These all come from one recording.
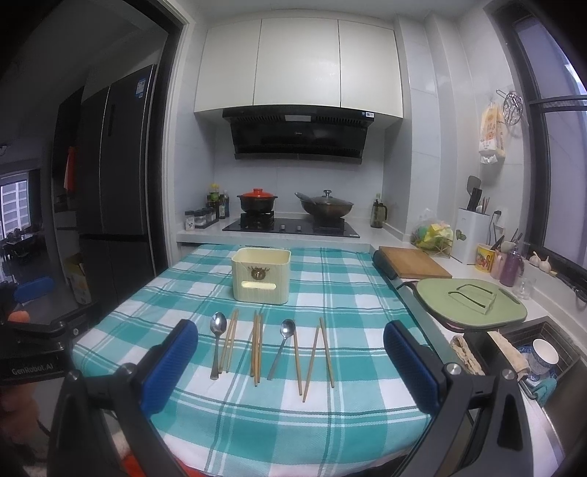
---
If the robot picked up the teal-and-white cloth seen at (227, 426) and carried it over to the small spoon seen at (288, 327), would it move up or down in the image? up
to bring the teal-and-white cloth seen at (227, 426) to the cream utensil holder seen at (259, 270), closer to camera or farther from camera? farther
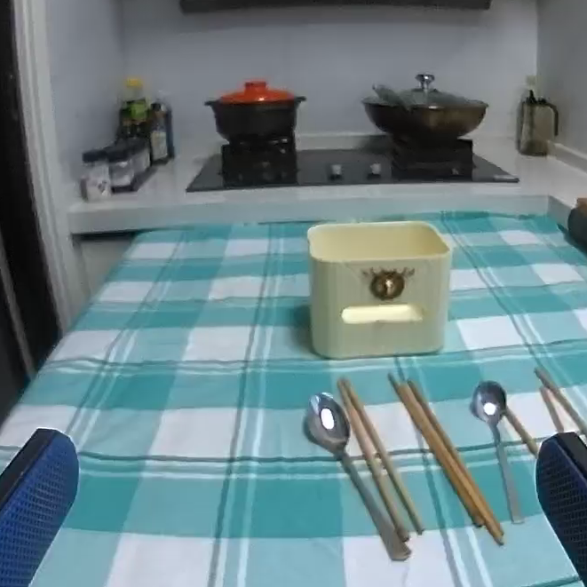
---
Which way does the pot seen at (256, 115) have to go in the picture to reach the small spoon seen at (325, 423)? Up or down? down
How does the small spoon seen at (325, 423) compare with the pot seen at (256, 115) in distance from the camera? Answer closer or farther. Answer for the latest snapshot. closer
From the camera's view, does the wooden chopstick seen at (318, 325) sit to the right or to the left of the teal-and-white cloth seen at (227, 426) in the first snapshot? right
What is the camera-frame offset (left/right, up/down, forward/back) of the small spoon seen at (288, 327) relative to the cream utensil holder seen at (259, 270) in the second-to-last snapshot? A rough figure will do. 76 mm to the right; 123 mm down; 93 mm back
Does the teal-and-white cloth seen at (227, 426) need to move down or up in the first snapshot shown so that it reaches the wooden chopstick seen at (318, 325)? up
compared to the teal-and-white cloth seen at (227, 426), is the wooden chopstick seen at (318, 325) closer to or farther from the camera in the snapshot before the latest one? farther
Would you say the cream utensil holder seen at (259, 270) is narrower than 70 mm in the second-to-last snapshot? no
